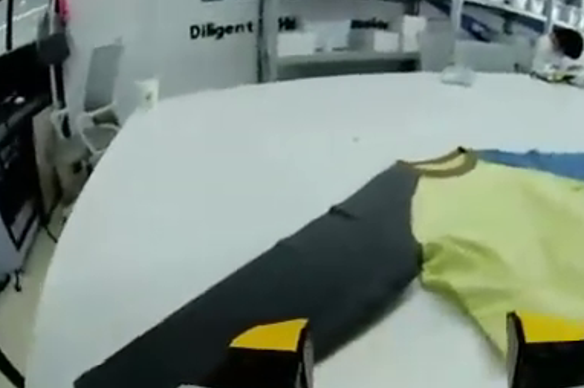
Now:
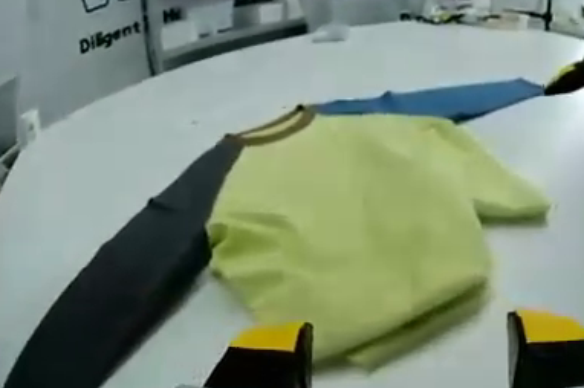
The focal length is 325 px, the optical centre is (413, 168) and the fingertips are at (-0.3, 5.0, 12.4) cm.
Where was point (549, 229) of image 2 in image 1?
out of view
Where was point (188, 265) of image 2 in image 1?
[407, 275]
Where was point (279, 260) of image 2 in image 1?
[485, 280]
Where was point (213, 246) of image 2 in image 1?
[425, 261]
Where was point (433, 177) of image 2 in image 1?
out of view
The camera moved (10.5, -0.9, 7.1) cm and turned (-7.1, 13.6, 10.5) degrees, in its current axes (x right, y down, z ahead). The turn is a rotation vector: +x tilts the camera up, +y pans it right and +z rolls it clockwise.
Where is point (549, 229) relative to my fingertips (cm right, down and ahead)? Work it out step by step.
Same point in image 1: out of view, so can't triangulate
Depth ≈ 25.3 cm
Right of the camera ≈ 11.4 cm
Down from the camera ≈ 5.1 cm
From the fingertips = (right, down, depth) - fingertips = (11.4, 5.1, 25.3) - (-0.3, 5.0, 12.4) = (11.7, 0.1, 12.9) cm
If I closed now, would that point be between the fingertips? no
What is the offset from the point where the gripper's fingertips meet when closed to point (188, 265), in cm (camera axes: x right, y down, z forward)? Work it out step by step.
Same point in image 1: (407, 275)
Lens distortion: too large to triangulate
Depth ≈ 18.7 cm
Right of the camera ≈ -16.4 cm
Down from the camera ≈ 7.0 cm
From the fingertips = (right, down, depth) - fingertips = (-16.4, 7.0, 18.7) - (-0.3, 5.0, 12.4) = (-16.1, 2.0, 6.3) cm
If I closed now, would that point be between the fingertips? no
